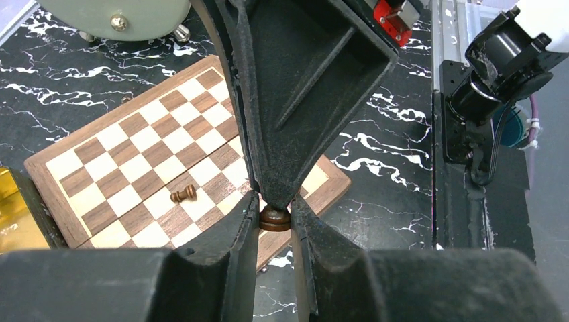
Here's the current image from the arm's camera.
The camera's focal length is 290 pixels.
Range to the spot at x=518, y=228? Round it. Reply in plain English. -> The spot at x=518, y=228 has a depth from the camera of 14 in.
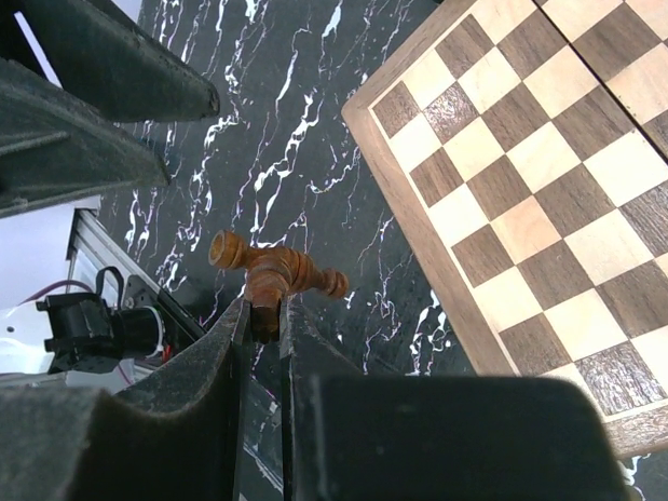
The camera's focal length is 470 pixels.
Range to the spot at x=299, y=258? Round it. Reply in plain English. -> The spot at x=299, y=258 has a depth from the camera of 7 in.
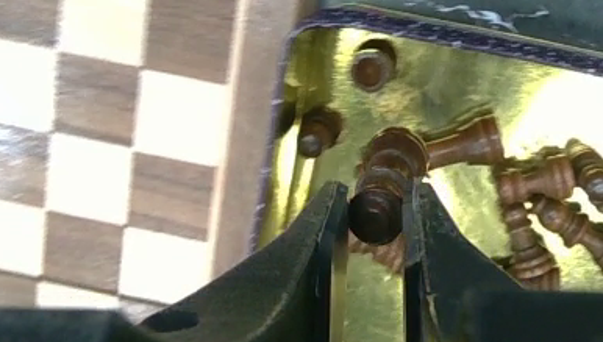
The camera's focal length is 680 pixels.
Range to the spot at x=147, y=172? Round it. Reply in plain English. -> The spot at x=147, y=172 has a depth from the camera of 10 in.
